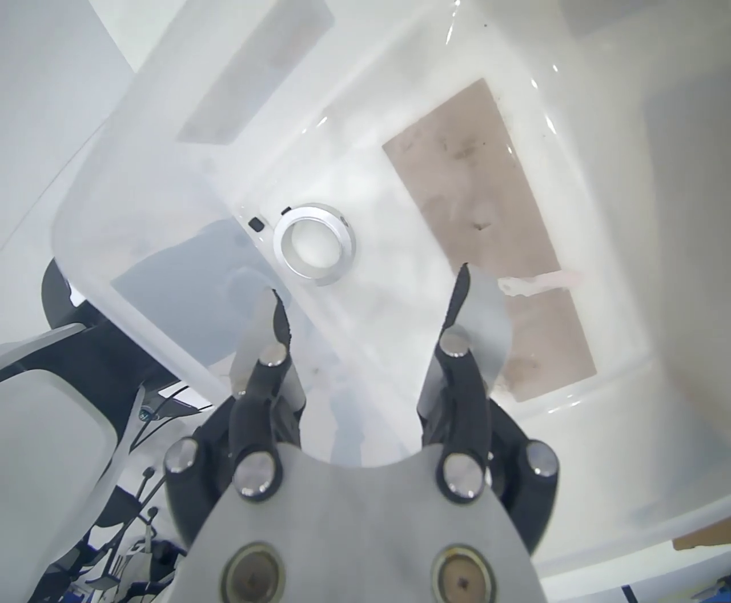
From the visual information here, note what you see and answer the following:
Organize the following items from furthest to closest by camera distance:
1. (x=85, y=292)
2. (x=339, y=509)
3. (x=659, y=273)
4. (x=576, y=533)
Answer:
(x=576, y=533) → (x=659, y=273) → (x=85, y=292) → (x=339, y=509)

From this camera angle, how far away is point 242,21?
0.202 feet

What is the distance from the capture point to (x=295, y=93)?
139 mm

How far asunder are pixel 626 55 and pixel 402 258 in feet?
0.50

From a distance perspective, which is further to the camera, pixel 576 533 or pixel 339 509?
pixel 576 533

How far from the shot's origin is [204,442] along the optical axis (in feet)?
0.23

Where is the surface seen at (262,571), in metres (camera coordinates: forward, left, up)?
(0.045, 0.018, -0.049)

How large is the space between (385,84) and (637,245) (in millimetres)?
172

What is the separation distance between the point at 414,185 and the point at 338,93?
62 millimetres

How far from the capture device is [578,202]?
5.87 inches

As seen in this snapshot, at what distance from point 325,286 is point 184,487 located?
0.443ft

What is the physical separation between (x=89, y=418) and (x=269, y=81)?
0.43m

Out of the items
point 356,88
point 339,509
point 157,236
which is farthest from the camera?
point 356,88

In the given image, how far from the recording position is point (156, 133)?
0.07 metres

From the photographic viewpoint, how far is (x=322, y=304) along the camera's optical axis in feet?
0.63

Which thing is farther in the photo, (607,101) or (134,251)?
(607,101)

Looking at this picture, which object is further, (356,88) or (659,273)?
(659,273)

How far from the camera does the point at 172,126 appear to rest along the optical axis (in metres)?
0.08

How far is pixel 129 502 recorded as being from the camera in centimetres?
102.3

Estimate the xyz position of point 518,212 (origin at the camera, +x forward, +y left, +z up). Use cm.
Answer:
(15.4, -8.8, 4.5)

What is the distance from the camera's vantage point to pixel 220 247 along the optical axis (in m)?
0.16

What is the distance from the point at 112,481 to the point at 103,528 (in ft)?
4.92

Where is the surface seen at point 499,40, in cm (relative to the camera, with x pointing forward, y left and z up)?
(12.2, -6.4, 12.0)
